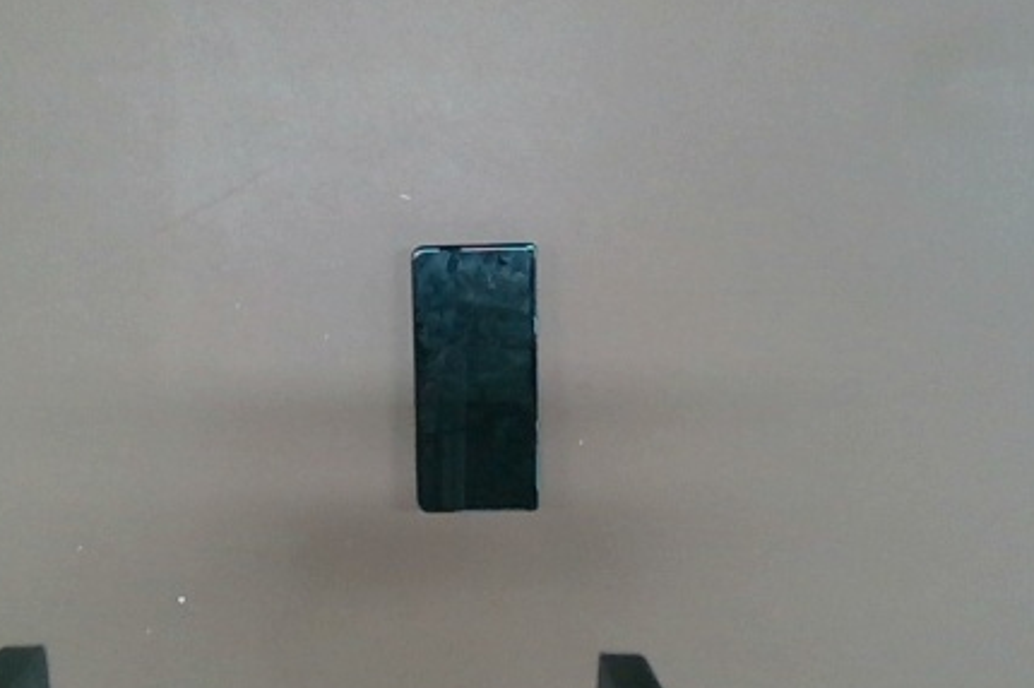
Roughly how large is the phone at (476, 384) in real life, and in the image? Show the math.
Physical size ~ 15.2 cm
Edges: (473, 247), (479, 509)
Size in the image = sqrt((479 - 473)**2 + (509 - 247)**2) = 262 px
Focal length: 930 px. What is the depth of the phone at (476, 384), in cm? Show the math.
Distance from the camera = focal length * physical size / size in the image = 930 * 15.2 / 262 = 54.0 cm
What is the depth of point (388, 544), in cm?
56.1
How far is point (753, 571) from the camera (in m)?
0.561
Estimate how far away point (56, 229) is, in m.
0.540
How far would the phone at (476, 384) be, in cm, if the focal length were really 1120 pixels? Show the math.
Distance from the camera = focal length * physical size / size in the image = 1120 * 15.2 / 262 = 65.0 cm
